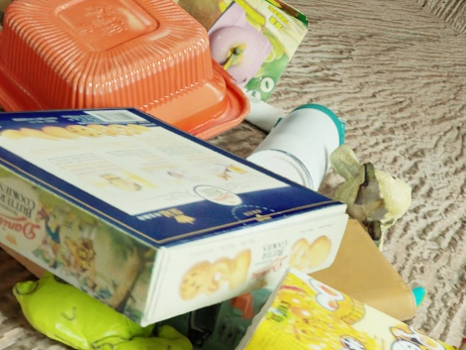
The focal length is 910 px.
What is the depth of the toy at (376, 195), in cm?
80.4
